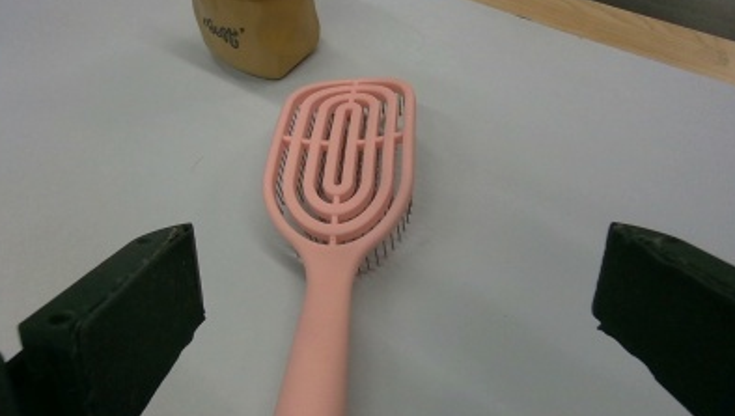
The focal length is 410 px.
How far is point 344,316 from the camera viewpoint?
163 millimetres

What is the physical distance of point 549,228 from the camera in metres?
0.21

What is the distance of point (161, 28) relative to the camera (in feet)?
1.03

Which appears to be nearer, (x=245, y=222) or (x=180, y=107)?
(x=245, y=222)

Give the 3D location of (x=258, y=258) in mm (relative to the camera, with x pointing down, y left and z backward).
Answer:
(25, 55, -204)

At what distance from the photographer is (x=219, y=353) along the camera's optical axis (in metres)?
0.18

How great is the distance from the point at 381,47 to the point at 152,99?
165 millimetres

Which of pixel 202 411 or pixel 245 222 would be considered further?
pixel 245 222

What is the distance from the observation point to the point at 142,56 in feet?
0.97

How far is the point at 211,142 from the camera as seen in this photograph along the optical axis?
0.812 ft

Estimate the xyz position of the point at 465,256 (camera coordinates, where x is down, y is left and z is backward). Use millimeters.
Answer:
(24, -49, -205)

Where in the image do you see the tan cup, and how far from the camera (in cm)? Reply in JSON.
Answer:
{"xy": [256, 28], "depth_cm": 24.6}

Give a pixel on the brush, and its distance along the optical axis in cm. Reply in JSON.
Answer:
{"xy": [344, 174], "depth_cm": 19.6}

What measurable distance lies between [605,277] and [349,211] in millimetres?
117

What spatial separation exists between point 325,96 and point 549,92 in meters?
0.15

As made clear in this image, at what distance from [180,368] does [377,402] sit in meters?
0.09

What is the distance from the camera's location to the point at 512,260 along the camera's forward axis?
20.4cm

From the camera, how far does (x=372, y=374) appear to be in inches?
6.81

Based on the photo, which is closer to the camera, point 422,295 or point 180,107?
point 422,295
